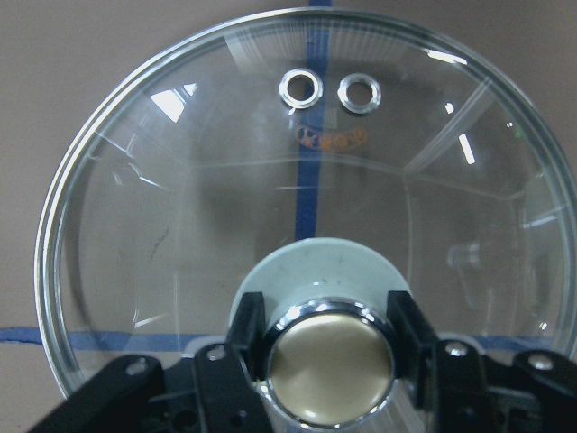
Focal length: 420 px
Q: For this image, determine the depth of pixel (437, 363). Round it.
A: The depth is 10 cm.
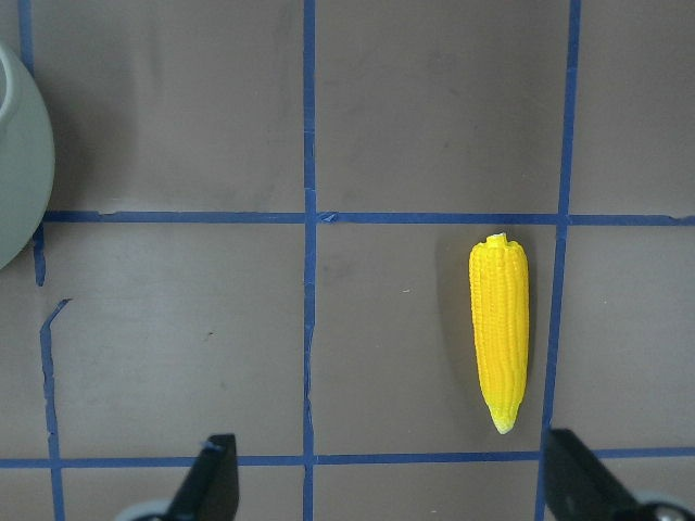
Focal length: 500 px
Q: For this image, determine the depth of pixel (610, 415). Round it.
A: The depth is 50 cm.
